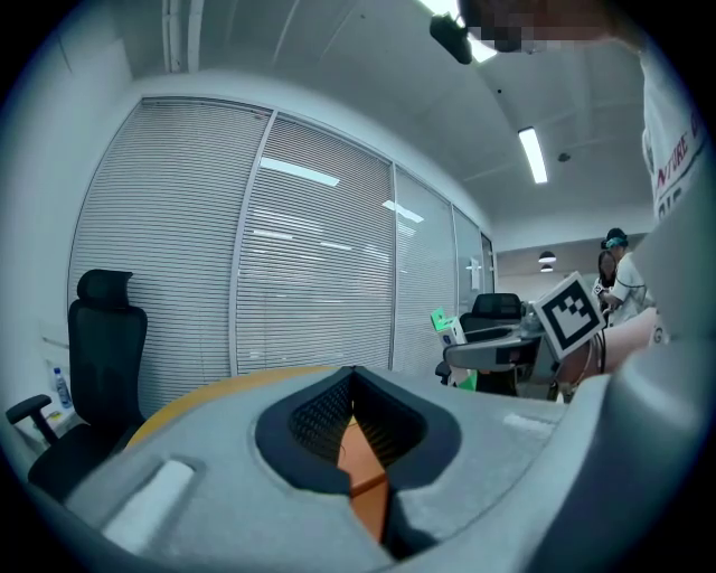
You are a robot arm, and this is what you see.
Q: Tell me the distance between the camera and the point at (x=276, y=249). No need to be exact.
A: 89 cm
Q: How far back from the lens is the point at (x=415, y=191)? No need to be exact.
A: 161 cm
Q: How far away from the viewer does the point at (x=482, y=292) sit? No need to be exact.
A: 253 cm
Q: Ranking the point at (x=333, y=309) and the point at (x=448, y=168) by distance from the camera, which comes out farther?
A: the point at (x=448, y=168)
